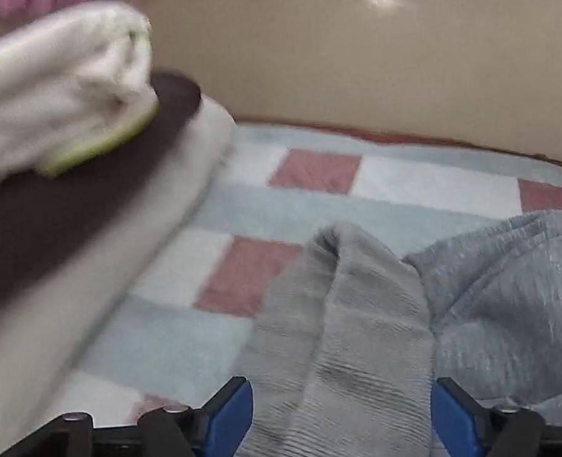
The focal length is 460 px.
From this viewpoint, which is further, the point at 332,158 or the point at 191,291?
the point at 332,158

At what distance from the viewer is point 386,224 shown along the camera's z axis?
31.5 centimetres

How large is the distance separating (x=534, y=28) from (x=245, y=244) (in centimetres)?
29.1

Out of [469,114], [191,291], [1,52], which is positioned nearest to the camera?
[1,52]

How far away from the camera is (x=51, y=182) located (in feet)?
0.67

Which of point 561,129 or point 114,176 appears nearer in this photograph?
point 114,176

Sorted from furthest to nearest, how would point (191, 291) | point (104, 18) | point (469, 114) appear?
point (469, 114)
point (191, 291)
point (104, 18)

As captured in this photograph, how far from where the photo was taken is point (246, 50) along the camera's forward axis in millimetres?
438

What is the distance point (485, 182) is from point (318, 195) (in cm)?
13.8

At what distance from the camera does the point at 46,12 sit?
18.20 inches

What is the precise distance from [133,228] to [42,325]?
0.09 meters

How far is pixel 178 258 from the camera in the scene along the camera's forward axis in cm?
30.1

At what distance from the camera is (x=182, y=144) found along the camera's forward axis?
0.33m

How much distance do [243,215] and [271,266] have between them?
0.198ft

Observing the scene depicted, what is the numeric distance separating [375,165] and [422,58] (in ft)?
0.36

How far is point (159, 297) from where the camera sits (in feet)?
0.90

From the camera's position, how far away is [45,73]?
17.3 cm

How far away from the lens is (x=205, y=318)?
25.8 centimetres

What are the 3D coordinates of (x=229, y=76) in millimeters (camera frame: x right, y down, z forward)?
(-55, -157, 459)

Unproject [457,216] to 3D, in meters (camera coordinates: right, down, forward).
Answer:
(0.126, -0.011, 0.318)

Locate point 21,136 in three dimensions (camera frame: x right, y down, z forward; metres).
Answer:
(-0.112, -0.043, 0.174)

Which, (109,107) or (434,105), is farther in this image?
(434,105)

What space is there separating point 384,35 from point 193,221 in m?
0.23
